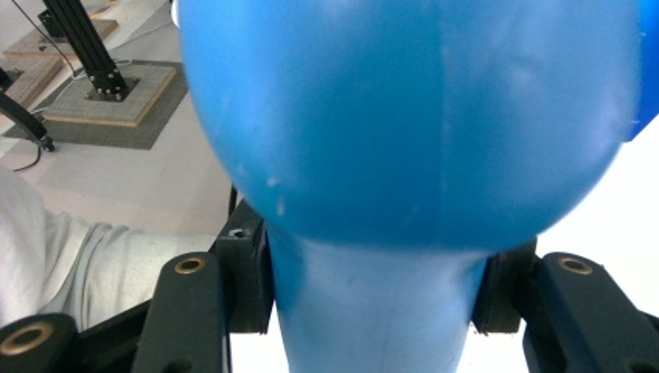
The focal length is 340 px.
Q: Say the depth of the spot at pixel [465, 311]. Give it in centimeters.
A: 7.4 centimeters
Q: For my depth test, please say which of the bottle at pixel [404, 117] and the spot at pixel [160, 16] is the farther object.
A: the spot at pixel [160, 16]
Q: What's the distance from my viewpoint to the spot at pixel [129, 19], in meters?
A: 1.864 meters
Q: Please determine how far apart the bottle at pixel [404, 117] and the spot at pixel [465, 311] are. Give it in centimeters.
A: 5.4 centimeters
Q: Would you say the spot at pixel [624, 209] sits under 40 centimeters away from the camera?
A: yes
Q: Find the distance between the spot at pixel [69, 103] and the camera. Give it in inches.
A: 53.0 inches
